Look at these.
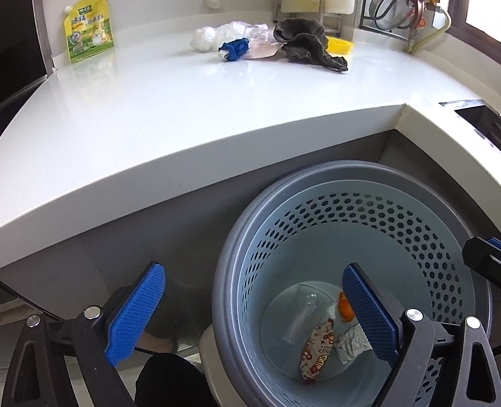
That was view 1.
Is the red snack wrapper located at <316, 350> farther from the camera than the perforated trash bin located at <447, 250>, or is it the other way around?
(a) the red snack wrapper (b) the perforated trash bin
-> (a) the red snack wrapper
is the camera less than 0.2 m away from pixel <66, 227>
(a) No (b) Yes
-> (b) Yes
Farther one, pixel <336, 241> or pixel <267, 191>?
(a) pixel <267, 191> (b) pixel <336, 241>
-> (b) pixel <336, 241>
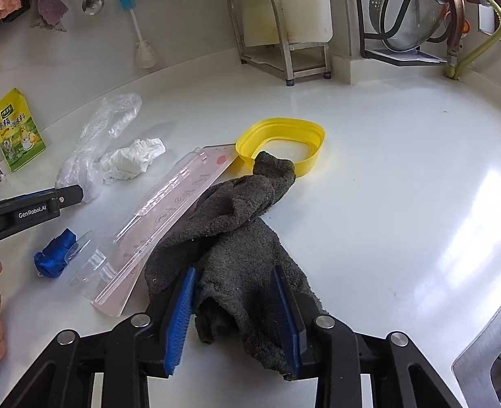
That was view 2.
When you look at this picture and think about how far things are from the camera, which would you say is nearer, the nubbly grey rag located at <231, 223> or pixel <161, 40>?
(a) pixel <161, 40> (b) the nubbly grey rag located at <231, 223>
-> (b) the nubbly grey rag located at <231, 223>
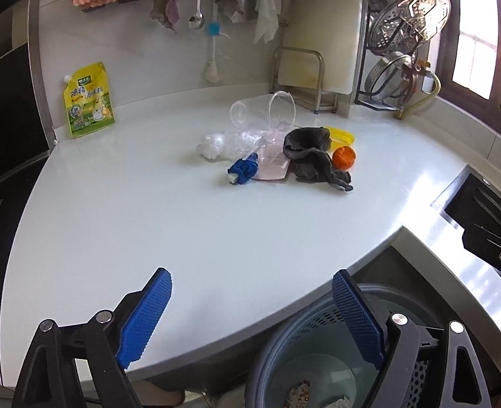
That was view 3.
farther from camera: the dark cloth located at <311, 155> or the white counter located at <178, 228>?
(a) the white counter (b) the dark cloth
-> (b) the dark cloth
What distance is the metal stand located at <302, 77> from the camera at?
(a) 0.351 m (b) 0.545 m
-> (b) 0.545 m
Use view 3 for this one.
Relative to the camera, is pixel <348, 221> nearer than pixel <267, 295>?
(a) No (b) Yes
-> (a) No
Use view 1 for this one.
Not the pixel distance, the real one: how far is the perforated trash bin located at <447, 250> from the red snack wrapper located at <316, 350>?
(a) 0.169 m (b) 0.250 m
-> (b) 0.250 m
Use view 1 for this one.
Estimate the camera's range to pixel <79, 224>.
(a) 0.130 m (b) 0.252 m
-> (a) 0.130 m
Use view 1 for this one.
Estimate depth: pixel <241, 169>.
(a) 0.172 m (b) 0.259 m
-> (a) 0.172 m
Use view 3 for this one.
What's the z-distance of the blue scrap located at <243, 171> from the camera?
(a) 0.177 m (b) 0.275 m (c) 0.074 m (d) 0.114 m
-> (b) 0.275 m
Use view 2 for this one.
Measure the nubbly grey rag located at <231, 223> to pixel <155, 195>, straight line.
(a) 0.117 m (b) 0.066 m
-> (a) 0.117 m
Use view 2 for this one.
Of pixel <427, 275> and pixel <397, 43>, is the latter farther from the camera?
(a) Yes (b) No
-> (a) Yes
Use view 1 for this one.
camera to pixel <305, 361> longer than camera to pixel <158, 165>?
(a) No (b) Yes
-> (b) Yes
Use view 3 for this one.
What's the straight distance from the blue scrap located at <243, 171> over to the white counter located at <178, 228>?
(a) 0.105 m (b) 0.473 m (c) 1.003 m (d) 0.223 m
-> (a) 0.105 m
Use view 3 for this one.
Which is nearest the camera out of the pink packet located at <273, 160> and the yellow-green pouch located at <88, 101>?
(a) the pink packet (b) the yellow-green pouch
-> (a) the pink packet
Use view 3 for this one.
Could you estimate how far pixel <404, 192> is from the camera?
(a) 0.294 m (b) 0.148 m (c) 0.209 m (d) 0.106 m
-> (a) 0.294 m
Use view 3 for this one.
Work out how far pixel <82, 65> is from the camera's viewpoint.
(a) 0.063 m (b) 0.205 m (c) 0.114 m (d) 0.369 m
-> (d) 0.369 m
